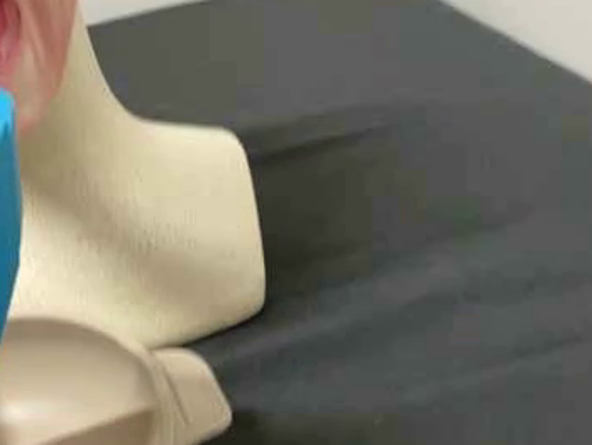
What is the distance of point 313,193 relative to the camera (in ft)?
1.53

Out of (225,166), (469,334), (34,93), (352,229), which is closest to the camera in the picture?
(34,93)

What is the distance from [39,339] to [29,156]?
0.09m

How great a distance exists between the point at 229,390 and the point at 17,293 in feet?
0.38

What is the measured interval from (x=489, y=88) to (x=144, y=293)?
1.072 feet

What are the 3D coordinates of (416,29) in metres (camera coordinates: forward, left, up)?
(0.703, -0.113, 0.182)

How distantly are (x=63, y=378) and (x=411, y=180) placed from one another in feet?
0.82

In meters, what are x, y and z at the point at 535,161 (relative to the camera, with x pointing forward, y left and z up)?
(0.456, -0.145, 0.037)

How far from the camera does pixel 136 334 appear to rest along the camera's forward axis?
1.154ft

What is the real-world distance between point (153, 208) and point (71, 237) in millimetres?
43

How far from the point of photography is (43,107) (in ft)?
0.95

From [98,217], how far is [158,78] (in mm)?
393

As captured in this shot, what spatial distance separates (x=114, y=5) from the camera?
0.97m

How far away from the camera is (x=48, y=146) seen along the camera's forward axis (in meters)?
0.34

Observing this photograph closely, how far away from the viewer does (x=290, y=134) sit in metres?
0.55

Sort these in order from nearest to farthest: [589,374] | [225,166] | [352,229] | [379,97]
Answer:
[589,374], [225,166], [352,229], [379,97]

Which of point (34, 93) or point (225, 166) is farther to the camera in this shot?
point (225, 166)

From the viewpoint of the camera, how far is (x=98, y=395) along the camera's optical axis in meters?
0.30

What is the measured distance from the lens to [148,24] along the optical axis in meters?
0.91

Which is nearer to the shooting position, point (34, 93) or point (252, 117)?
point (34, 93)

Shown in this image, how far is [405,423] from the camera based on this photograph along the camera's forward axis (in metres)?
0.30

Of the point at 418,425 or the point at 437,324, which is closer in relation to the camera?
the point at 418,425

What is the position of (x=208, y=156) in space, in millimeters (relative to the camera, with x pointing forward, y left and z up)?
(394, 48, 36)
